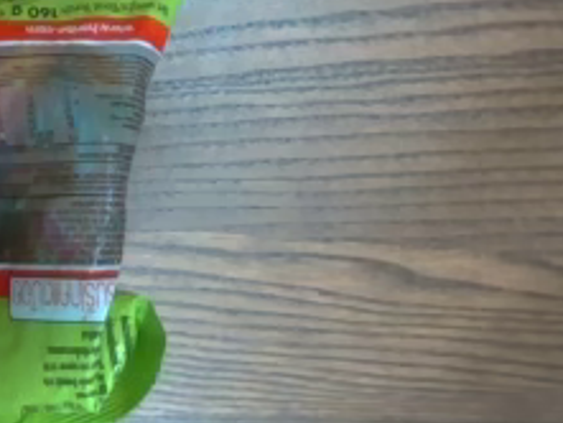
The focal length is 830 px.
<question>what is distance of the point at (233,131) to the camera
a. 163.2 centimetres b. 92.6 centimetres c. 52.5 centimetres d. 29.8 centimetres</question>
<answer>d</answer>
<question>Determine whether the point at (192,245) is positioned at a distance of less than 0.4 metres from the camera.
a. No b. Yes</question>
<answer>b</answer>
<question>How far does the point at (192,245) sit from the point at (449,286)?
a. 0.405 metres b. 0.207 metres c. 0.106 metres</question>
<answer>c</answer>
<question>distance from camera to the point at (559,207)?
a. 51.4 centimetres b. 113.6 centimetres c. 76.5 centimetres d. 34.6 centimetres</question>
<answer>d</answer>
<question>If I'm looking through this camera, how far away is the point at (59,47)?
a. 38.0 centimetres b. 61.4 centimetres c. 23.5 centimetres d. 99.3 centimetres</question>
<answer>c</answer>
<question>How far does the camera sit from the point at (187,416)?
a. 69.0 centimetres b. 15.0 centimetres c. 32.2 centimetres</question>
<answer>c</answer>
